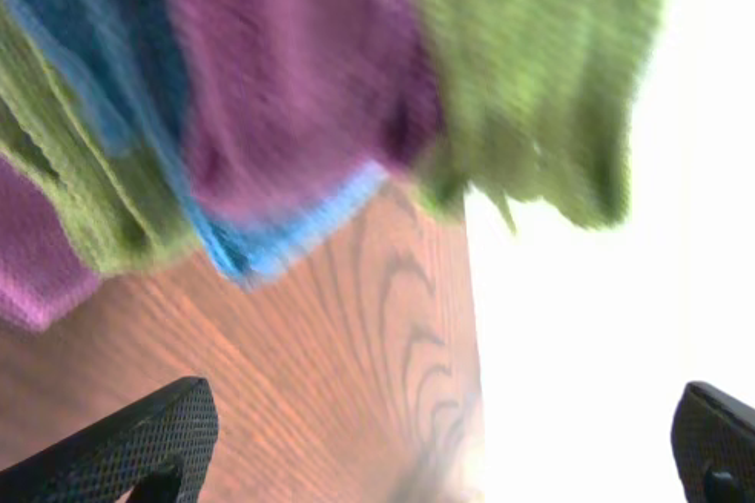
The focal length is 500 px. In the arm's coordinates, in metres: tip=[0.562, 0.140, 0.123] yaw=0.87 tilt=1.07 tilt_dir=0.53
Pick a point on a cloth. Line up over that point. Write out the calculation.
Cloth: at (14, 270)
Where the gripper would land: (39, 183)
Error right in the picture ≈ -0.022 m
Error up in the picture ≈ 0.000 m
Picture right, in the arm's axes = (cos(yaw), sin(yaw)) = (cos(0.87), sin(0.87)) = (0.645, 0.764)
Picture up, in the arm's axes = (-sin(yaw), cos(yaw)) = (-0.764, 0.645)
Move = error right × picture right + error up × picture up = -0.022 × (0.645, 0.764) + 0.000 × (-0.764, 0.645) = (-0.014, -0.017) m
Target = tip + move = (0.562, 0.140) + (-0.014, -0.017) = (0.548, 0.123) m
Length of the move = √((-0.014)² + (-0.017)²) = 0.022 m
Already lined up (within 0.02 m)? 0.022 ≥ 0.02, so no
